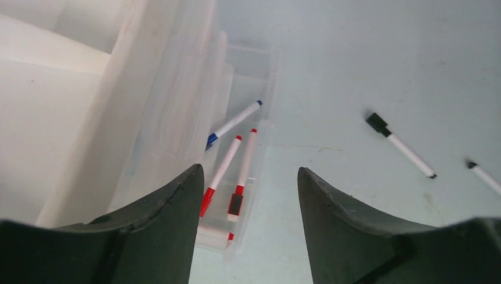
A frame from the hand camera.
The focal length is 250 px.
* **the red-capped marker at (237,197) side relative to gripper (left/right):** left
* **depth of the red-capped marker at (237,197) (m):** 0.29
